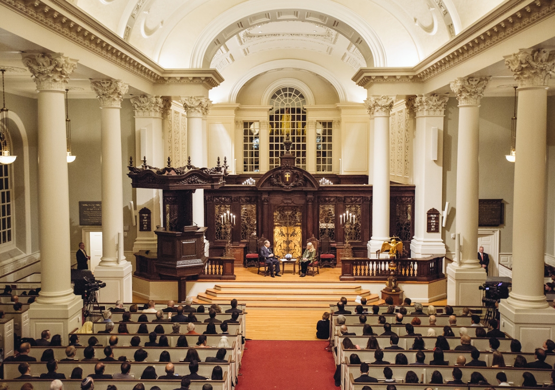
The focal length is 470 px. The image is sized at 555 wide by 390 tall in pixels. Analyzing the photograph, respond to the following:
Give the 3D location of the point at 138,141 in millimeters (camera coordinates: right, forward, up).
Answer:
(-5140, 17312, 1991)

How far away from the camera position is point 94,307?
488 inches

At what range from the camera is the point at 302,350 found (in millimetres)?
11500

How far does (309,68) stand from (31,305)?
20.2 m

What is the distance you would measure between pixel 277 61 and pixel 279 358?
753 inches

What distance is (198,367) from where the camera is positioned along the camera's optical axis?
8164 mm

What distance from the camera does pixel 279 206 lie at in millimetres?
19453

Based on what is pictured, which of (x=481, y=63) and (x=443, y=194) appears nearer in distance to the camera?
(x=481, y=63)

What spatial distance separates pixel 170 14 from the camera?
627 inches

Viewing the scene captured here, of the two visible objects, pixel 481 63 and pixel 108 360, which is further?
pixel 481 63

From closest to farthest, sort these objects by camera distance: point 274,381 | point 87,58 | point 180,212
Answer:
point 274,381
point 87,58
point 180,212

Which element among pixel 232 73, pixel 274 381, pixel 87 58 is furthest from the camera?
pixel 232 73

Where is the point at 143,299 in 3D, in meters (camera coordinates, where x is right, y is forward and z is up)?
(-4.58, 16.02, -3.57)

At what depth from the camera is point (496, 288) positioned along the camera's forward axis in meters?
11.7

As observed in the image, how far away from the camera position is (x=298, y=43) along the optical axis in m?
24.5

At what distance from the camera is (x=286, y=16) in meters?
18.0

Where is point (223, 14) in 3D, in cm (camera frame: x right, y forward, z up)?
(-194, 1670, 643)

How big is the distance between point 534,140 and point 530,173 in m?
0.68

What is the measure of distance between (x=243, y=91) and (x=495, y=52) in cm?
1925

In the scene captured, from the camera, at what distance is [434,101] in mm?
16859

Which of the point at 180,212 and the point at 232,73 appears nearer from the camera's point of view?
the point at 180,212

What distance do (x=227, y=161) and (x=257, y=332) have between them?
15.5 meters

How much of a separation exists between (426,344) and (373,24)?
11.3m
